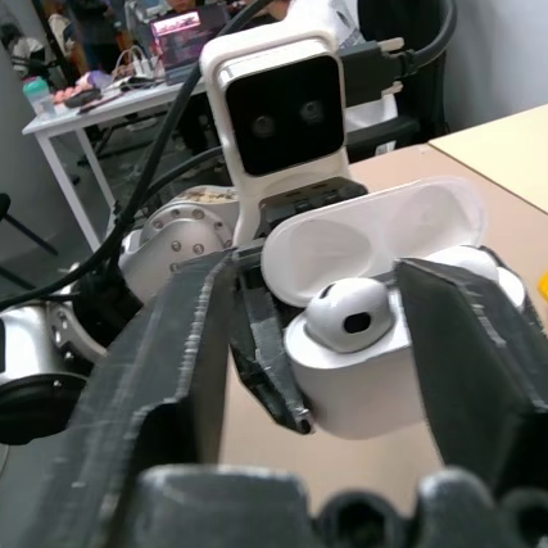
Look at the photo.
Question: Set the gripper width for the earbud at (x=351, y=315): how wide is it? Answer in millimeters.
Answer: 19 millimeters wide.

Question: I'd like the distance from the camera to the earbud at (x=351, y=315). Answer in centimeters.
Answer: Somewhere near 11 centimeters.

